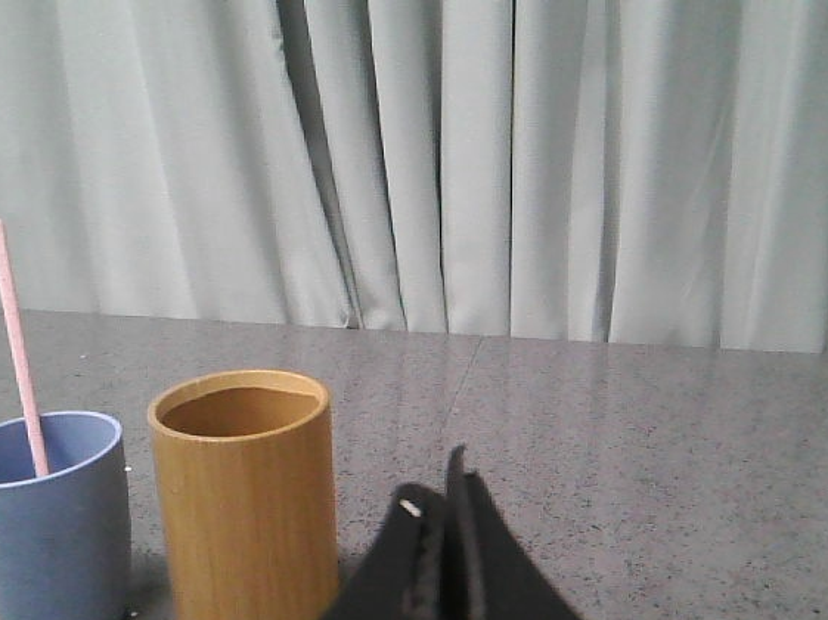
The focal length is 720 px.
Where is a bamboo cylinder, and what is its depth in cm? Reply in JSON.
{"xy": [241, 439], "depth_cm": 31.5}
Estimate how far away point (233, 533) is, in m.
0.324
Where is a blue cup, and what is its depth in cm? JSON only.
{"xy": [46, 539], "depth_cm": 33.4}
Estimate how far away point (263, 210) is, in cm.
84.4
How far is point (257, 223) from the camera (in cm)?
84.5
